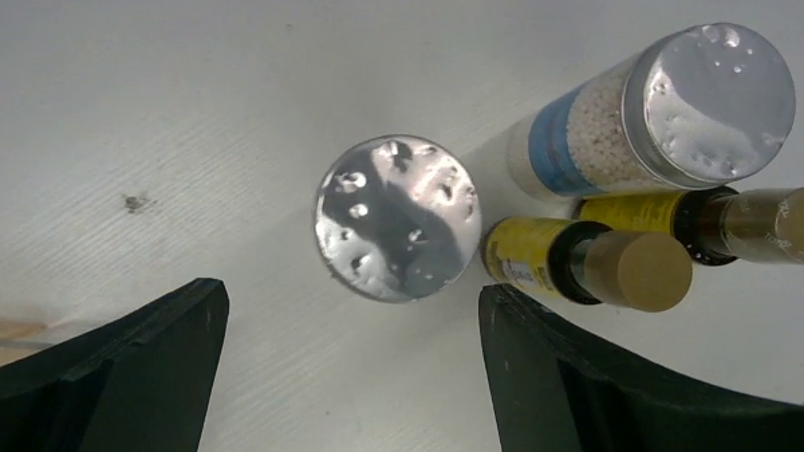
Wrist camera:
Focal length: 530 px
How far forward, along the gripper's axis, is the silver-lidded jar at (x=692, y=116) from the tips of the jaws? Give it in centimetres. 6.3 cm
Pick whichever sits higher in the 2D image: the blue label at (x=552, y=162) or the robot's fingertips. The blue label at (x=552, y=162)
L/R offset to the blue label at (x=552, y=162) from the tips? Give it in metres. Right by 0.095 m
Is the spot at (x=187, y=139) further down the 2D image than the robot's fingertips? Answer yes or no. No
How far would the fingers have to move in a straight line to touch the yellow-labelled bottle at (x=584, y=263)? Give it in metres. 0.101 m
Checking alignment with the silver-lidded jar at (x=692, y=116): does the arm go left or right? Right
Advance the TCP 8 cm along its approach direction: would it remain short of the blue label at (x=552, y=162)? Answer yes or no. Yes
